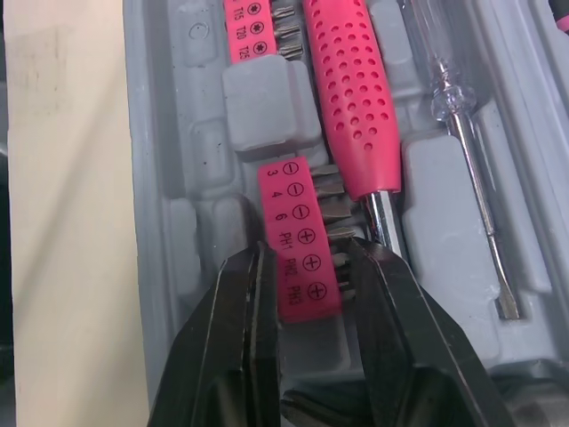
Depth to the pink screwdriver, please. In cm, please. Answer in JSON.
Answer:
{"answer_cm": 10.5}
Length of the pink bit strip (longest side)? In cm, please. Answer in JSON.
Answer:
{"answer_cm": 4.7}
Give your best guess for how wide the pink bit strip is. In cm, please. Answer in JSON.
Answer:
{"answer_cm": 1.7}
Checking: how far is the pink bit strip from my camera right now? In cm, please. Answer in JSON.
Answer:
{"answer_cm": 10.3}
